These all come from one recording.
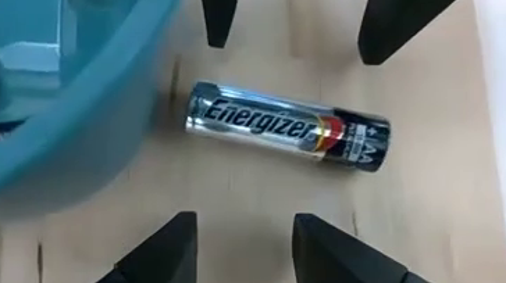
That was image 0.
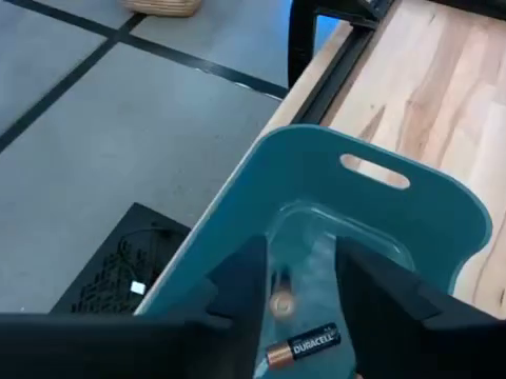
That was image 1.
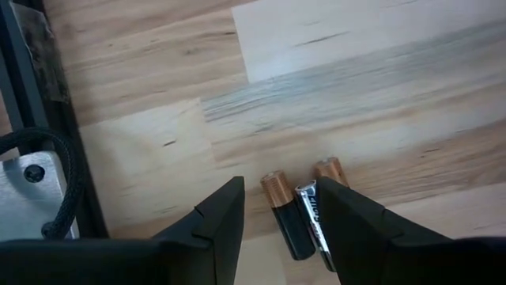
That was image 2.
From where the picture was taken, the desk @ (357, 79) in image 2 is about 13.4 centimeters away.
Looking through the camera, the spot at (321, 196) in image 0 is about 11.8 centimeters away.
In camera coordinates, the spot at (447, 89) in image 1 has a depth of 34.1 centimeters.
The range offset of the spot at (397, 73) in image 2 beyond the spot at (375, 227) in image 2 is 6.9 centimeters.
